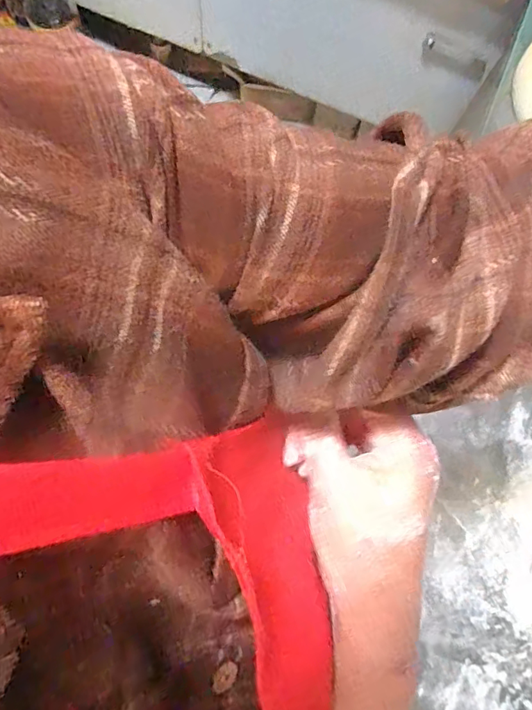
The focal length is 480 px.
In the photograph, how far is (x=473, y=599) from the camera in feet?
2.04

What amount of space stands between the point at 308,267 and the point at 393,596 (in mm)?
140

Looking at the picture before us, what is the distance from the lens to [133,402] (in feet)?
0.48

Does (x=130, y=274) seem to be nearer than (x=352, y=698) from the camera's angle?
Yes

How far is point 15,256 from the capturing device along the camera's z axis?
0.370 feet

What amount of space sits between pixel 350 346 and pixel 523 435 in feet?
2.01

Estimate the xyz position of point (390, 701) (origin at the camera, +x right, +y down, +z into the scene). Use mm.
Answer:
(51, 137, 207)

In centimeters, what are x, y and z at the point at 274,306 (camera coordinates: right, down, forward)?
(0.3, -1.8, 16.3)

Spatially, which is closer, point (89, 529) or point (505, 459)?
point (89, 529)

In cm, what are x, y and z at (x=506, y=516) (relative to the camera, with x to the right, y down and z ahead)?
(32.1, 21.0, 64.7)

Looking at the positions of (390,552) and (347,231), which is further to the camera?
(390,552)

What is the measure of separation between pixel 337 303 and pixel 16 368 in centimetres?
9.8

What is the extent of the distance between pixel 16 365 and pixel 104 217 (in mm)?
41

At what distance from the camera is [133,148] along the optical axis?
0.415 ft

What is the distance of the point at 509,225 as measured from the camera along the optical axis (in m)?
0.14

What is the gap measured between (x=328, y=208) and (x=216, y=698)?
198 mm

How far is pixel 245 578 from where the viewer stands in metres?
0.15

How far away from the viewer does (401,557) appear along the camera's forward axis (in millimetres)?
201

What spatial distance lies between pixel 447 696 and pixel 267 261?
65.5cm

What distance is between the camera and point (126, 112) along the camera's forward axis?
125 mm

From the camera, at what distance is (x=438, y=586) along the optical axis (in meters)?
0.62

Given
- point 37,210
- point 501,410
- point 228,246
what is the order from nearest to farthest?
point 37,210 < point 228,246 < point 501,410

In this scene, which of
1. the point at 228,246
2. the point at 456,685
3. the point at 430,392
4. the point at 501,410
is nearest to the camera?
the point at 228,246
